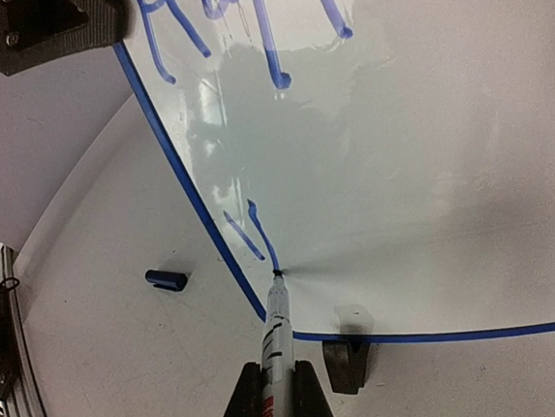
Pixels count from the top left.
the marker @ [274, 326] depth from viewpoint (centimetres) ... 11.4
farther-by point [31, 352] vs point [458, 64] (centimetres) ... 23.9
viewer distance to point [159, 196] (centimetres) ... 32.8
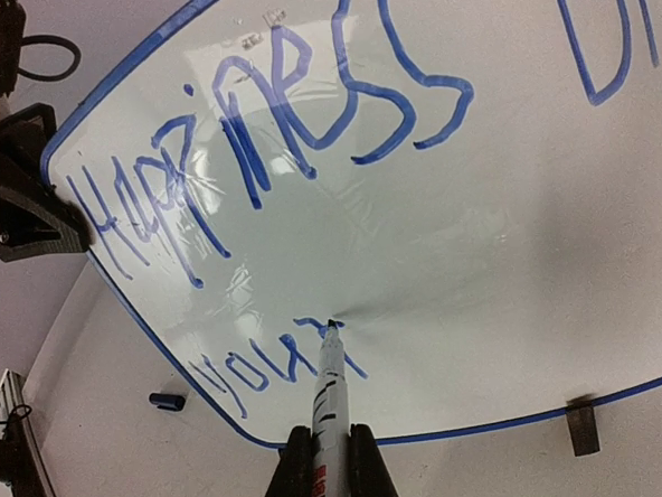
point [299, 489] depth from viewpoint (centimetres) ... 6.6
farther-by point [451, 488] vs the marker @ [330, 401] (centimetres) ... 7.4
viewer distance to point [68, 415] (centimetres) ... 38.2
